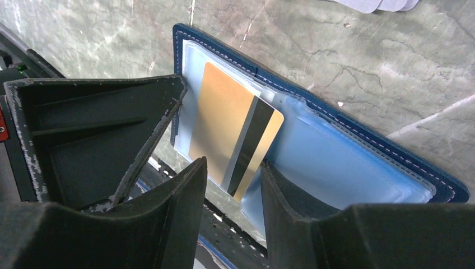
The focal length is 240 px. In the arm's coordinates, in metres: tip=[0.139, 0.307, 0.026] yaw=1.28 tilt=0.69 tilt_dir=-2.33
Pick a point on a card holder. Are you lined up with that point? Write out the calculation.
Card holder: pixel (339, 159)
Spot straight below the gripper: (238, 158)
Error right in the picture ≈ 0.057 m
Error up in the picture ≈ 0.022 m
Picture right, in the arm's axes = (cos(yaw), sin(yaw)) = (cos(1.28), sin(1.28)) = (0.287, 0.958)
Picture up, in the arm's axes = (-sin(yaw), cos(yaw)) = (-0.958, 0.287)
Move = error right × picture right + error up × picture up = 0.057 × (0.287, 0.958) + 0.022 × (-0.958, 0.287) = (-0.005, 0.061) m
Goal = tip + move = (0.139, 0.307) + (-0.005, 0.061) = (0.134, 0.368) m
Distance to move = √((-0.005)² + 0.061²) = 0.061 m
Lined up (within 0.02 m)? 0.061 ≥ 0.02, so no
